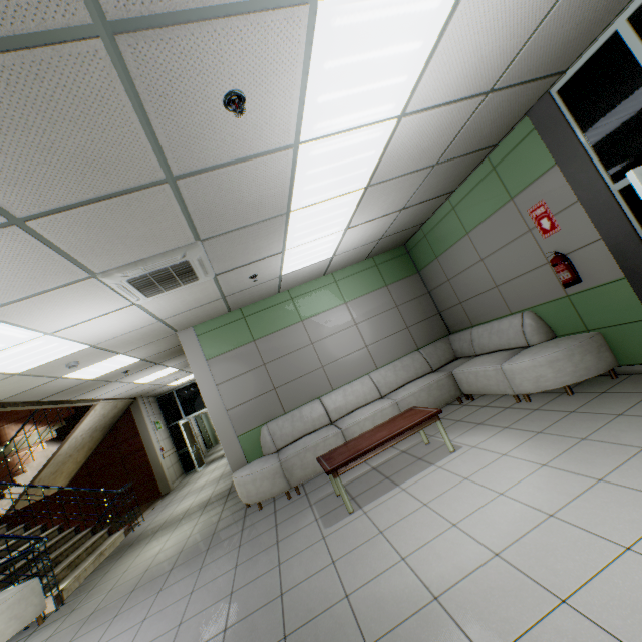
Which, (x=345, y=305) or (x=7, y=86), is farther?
(x=345, y=305)

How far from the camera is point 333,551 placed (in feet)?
9.93

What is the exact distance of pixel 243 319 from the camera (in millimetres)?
6195

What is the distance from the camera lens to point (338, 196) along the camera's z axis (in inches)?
146

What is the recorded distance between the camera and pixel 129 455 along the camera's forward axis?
10609 millimetres

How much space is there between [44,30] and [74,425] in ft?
31.0

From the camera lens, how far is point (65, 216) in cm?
223

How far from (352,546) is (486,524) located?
1.21m

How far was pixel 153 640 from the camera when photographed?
2926mm

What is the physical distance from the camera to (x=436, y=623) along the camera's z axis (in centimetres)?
185

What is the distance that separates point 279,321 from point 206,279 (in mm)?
2354

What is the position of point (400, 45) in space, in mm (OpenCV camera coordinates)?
(523, -1804, 2104)

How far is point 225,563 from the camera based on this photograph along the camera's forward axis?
3.78 meters

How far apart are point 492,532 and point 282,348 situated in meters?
4.45

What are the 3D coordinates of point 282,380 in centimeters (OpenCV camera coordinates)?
(-73, 113, 607)

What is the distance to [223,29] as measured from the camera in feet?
5.14

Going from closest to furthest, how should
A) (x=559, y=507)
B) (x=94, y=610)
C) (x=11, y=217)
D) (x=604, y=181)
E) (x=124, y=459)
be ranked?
1. (x=11, y=217)
2. (x=559, y=507)
3. (x=604, y=181)
4. (x=94, y=610)
5. (x=124, y=459)

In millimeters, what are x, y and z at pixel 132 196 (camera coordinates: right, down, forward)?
(-1362, -904, 2324)

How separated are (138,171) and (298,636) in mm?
3350

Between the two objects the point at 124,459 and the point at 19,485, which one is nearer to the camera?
the point at 19,485

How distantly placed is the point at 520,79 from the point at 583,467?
139 inches

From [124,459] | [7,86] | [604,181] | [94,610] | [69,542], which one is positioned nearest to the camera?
[7,86]

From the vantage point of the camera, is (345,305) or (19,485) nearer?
(345,305)
